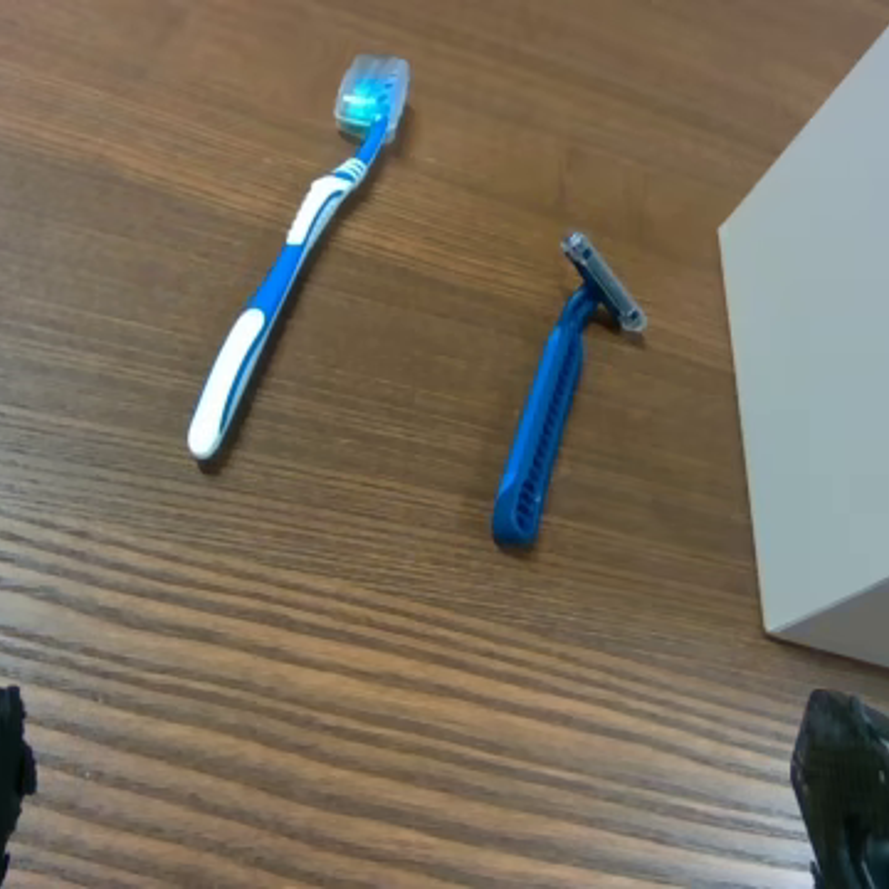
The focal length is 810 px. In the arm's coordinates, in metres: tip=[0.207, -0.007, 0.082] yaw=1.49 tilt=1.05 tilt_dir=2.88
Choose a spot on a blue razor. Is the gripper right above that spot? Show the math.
Blue razor: at (527, 472)
Spot straight below the gripper: (275, 829)
Offset right in the picture ≈ 0.062 m
Offset up in the picture ≈ 0.095 m
Picture right, in the arm's axes = (cos(yaw), sin(yaw)) = (cos(1.49), sin(1.49)) = (0.081, 0.997)
Picture up, in the arm's axes = (-sin(yaw), cos(yaw)) = (-0.997, 0.081)
Move = offset right × picture right + offset up × picture up = 0.062 × (0.081, 0.997) + 0.095 × (-0.997, 0.081) = (-0.090, 0.070) m
Goal = tip + move = (0.207, -0.007) + (-0.090, 0.070) = (0.117, 0.063) m
Length of the move = √((-0.090)² + 0.070²) = 0.114 m
Lined up (within 0.02 m)? 0.114 ≥ 0.02, so no
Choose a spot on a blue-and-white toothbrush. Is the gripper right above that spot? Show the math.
Blue-and-white toothbrush: at (374, 87)
Spot straight below the gripper: (275, 829)
Offset right in the picture ≈ 0.010 m
Offset up in the picture ≈ 0.253 m
Picture right, in the arm's axes = (cos(yaw), sin(yaw)) = (cos(1.49), sin(1.49)) = (0.081, 0.997)
Picture up, in the arm's axes = (-sin(yaw), cos(yaw)) = (-0.997, 0.081)
Move = offset right × picture right + offset up × picture up = 0.010 × (0.081, 0.997) + 0.253 × (-0.997, 0.081) = (-0.251, 0.030) m
Goal = tip + move = (0.207, -0.007) + (-0.251, 0.030) = (-0.044, 0.023) m
Length of the move = √((-0.251)² + 0.030²) = 0.253 m
Lined up (within 0.02 m)? 0.253 ≥ 0.02, so no
